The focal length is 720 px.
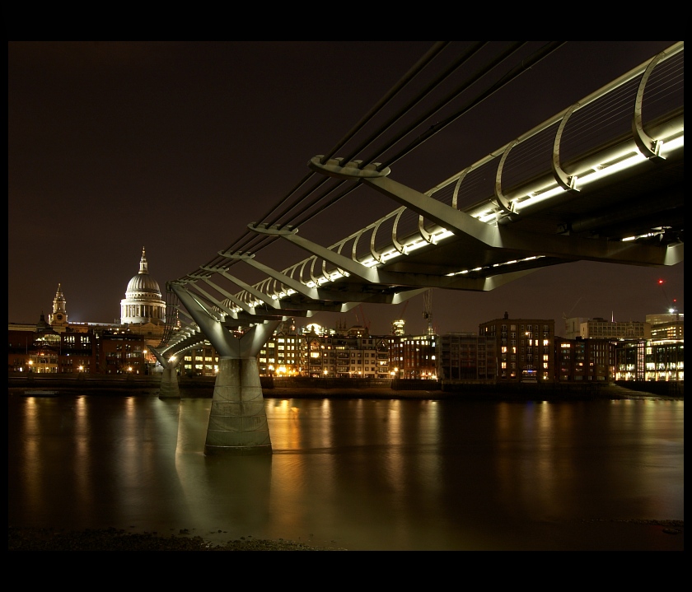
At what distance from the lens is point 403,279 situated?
17844mm

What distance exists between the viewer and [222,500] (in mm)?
20047

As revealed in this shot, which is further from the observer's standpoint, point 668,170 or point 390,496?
point 390,496

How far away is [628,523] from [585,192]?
12.2m

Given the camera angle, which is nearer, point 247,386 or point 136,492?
point 136,492

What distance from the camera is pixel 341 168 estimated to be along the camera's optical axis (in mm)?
11070

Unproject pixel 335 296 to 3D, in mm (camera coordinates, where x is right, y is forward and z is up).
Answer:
(-316, 22219, 0)

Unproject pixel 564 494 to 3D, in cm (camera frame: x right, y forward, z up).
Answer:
(715, 2367, -649)

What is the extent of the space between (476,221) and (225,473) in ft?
50.8

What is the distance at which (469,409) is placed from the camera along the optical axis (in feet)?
238

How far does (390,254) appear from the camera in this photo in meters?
16.0

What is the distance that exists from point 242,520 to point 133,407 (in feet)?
165

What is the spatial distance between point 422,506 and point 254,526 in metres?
5.55

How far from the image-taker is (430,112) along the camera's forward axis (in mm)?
8539

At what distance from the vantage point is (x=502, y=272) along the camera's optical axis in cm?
1764

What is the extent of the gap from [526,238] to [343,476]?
16029 millimetres

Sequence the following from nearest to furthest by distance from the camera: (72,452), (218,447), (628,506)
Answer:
(628,506) < (218,447) < (72,452)

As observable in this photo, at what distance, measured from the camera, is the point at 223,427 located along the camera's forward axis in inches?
1066

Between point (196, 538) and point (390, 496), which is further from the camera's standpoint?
point (390, 496)

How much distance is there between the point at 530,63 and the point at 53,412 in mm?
57292

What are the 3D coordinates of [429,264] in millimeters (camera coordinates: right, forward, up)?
(1993, 17266, 746)

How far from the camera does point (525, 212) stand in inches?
430

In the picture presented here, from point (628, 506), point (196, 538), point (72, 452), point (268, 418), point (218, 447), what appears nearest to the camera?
point (196, 538)
